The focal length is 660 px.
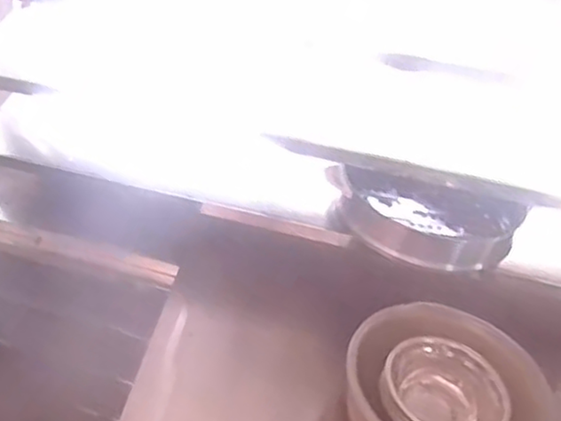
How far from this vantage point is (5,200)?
1397 mm

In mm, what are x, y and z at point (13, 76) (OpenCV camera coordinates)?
(-489, -246, 1133)

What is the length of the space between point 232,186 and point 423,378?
2.384 feet

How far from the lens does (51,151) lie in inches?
48.64

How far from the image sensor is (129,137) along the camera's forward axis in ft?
4.62

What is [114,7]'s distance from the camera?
1346 mm

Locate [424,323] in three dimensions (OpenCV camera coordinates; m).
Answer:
(0.196, 0.160, 1.007)

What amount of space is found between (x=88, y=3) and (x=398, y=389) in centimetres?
93.3

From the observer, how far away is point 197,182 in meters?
1.51

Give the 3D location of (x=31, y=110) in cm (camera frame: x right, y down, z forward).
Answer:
(-49.2, -19.7, 122.8)

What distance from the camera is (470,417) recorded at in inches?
37.17

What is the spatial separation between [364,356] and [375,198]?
0.977 ft

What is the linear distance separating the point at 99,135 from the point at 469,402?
85.1 centimetres

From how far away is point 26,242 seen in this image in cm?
121.1

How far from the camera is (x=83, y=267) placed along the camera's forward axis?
4.011 ft

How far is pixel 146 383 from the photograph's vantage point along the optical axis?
1416mm
